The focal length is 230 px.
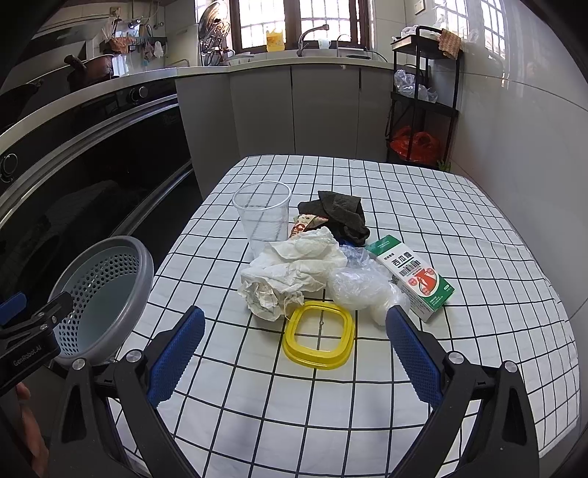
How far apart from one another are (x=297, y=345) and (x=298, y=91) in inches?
48.04

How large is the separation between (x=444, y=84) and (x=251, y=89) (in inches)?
38.86

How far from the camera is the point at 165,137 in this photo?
63.0 cm

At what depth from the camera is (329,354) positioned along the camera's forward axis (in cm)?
19.0

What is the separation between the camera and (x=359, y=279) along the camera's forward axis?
21.6 cm

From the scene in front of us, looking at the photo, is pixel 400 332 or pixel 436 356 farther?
pixel 400 332

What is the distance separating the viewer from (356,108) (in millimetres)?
995

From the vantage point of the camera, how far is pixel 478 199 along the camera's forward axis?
0.418 meters

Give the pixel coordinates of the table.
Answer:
[367,385]

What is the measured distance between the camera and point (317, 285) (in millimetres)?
237

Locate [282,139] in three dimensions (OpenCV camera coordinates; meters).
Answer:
(-0.073, -0.645, 1.195)

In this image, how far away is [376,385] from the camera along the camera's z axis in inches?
6.92

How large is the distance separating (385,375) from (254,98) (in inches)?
52.22

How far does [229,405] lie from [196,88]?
3.490 feet

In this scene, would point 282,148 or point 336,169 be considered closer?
point 336,169

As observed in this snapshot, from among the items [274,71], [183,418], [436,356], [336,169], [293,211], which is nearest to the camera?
[436,356]

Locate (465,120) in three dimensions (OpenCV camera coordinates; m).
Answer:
(0.650, -0.499, 0.566)

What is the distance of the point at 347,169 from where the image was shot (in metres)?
0.510
